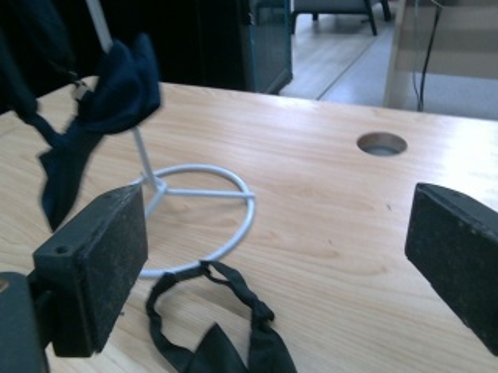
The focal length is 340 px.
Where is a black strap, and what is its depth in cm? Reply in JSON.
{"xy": [215, 358], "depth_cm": 17.0}
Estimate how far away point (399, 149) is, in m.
0.35
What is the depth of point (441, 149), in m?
0.33
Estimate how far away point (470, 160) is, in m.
0.31
